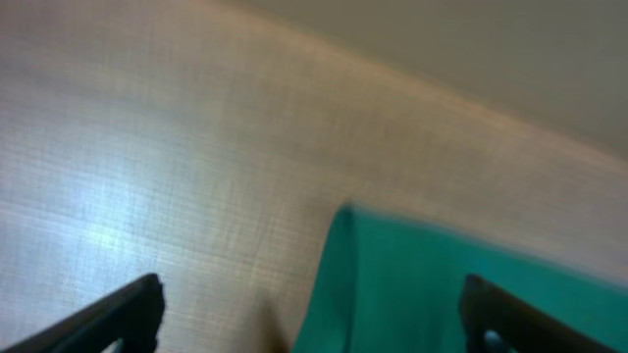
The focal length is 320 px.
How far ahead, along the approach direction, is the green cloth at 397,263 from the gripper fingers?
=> 88 millimetres.
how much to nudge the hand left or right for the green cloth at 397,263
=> Right: 54 millimetres.
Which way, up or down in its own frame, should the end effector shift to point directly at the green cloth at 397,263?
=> Down.
